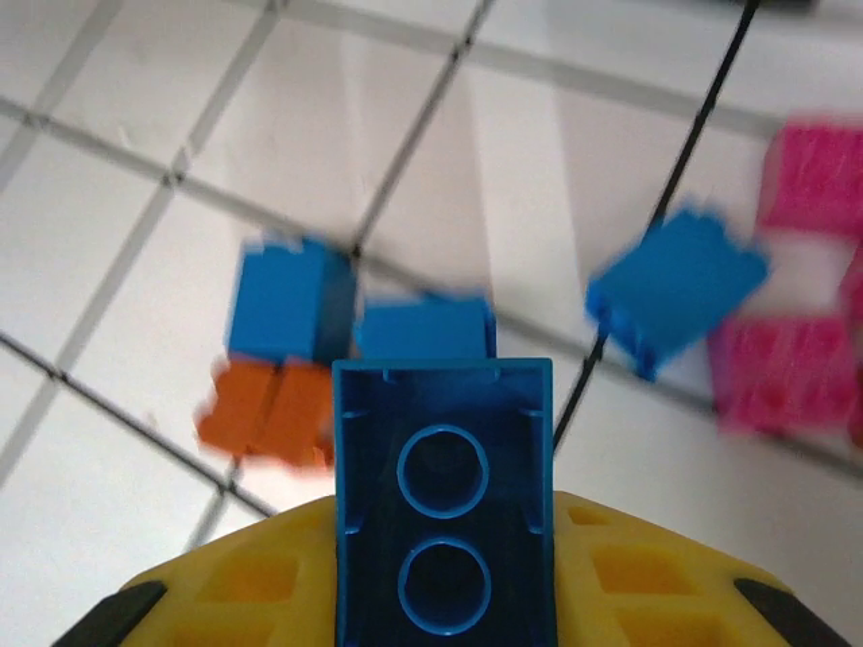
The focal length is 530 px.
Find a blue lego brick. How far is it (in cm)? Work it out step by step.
Location: (445, 525)
Edge pixels: (337, 504), (552, 502)
Span in pixels = √((552 - 337)² + (504 - 502)²) = 215 px
True span ≈ 2.9 cm
Distance = focal length × true span / span in pixels = 530 × 2.9 / 215 = 7.1 cm
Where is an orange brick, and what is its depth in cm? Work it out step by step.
Location: (229, 427)
Edge pixels: (217, 448), (256, 362)
Span in pixels = √((256 - 217)² + (448 - 362)²) = 94 px
True span ≈ 3.0 cm
Distance = focal length × true span / span in pixels = 530 × 3.0 / 94 = 16.9 cm
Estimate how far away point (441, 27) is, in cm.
22.6
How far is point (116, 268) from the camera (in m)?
0.235
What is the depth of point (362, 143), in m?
0.221
